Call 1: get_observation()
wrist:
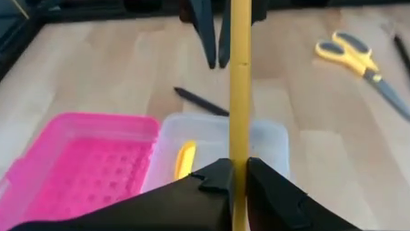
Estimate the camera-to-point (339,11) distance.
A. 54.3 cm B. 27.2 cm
A. 54.3 cm
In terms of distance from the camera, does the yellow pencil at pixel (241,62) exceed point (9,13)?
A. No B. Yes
A. No
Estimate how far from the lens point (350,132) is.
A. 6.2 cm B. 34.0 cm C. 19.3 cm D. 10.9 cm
B. 34.0 cm
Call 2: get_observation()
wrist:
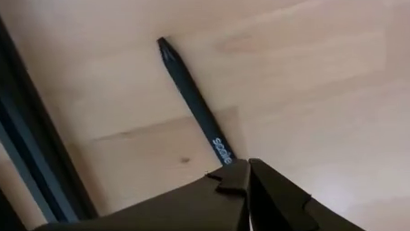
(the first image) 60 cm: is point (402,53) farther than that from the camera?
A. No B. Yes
A. No
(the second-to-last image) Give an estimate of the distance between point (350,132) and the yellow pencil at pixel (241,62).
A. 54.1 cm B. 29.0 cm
B. 29.0 cm
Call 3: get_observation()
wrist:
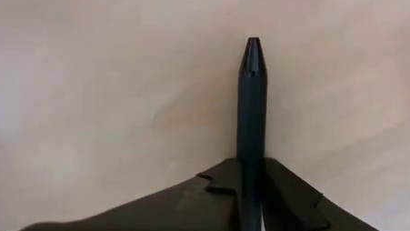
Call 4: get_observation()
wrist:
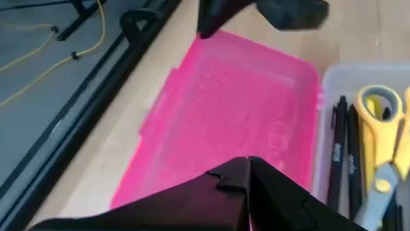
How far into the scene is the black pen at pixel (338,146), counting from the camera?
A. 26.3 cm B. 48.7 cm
A. 26.3 cm
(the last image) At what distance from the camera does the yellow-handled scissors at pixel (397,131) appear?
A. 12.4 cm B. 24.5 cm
B. 24.5 cm
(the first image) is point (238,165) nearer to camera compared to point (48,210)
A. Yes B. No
A. Yes
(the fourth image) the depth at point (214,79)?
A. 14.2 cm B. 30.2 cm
B. 30.2 cm
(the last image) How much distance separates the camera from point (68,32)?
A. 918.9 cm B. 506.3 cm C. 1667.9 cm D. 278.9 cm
D. 278.9 cm
